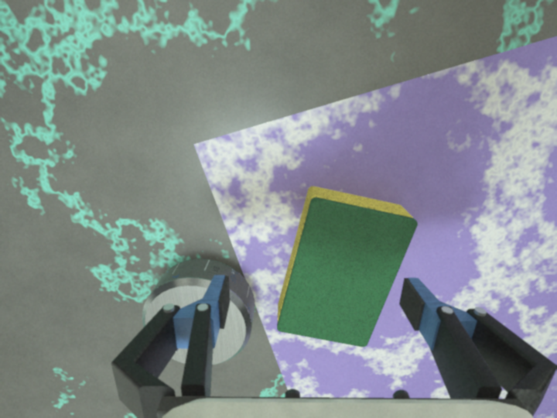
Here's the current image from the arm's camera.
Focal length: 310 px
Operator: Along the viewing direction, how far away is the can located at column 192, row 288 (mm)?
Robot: 222 mm
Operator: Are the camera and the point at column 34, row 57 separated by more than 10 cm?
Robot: Yes
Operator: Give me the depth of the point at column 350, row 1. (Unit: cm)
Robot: 18.6 cm
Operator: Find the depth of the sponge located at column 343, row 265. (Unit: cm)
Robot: 21.6 cm
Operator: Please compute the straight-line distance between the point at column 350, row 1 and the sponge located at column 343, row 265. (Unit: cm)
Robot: 16.8 cm
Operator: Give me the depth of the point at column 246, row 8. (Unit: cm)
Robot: 18.9 cm
